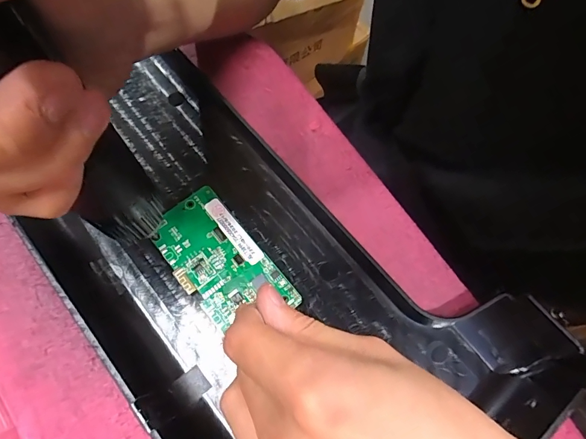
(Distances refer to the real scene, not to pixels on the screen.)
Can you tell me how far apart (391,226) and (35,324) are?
0.727 ft

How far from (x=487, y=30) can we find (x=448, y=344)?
23.8cm

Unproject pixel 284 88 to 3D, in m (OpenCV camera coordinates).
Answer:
(-0.007, -0.099, 0.284)

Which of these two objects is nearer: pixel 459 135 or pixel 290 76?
pixel 290 76

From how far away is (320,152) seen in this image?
26.3 centimetres

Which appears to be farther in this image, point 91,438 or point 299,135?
point 299,135

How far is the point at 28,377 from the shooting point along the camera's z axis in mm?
207

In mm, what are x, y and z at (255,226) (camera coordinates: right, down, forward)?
(-24, 4, 241)

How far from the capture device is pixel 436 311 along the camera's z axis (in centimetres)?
23.1

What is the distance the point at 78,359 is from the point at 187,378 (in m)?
0.063

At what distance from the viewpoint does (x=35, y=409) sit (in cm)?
20.2

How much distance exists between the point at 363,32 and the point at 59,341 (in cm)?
96.6

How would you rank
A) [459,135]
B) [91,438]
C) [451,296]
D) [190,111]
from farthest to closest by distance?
[459,135], [190,111], [451,296], [91,438]

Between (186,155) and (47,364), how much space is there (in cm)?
14.6

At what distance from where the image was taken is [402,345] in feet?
0.731

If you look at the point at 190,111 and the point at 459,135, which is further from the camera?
the point at 459,135

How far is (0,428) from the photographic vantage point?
19.7cm

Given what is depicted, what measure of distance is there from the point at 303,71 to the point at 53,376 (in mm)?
785

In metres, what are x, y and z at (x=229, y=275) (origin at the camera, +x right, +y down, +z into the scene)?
(-0.037, 0.033, 0.224)

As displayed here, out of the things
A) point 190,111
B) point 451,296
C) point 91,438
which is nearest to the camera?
point 91,438

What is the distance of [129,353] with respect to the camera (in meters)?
0.213

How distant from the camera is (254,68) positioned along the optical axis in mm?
287

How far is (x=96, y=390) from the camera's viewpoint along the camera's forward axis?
0.207 meters
